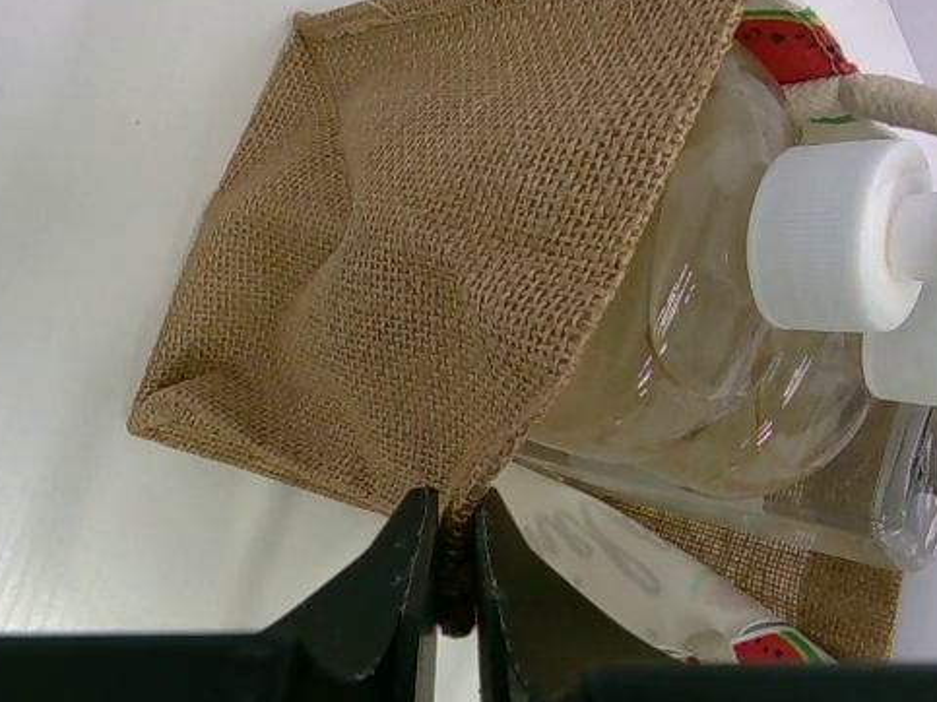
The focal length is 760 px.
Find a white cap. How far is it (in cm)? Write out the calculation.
Pixel: (852, 229)
Opposite edges: (878, 140), (878, 330)
Apparent span = 330 − 140 = 190 px
Real span ≈ 2.9 cm
Distance = focal length × real span / apparent span = 760 × 2.9 / 190 = 11.6 cm
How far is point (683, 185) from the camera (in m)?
0.128
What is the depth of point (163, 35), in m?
0.210
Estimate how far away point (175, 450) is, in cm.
22.8
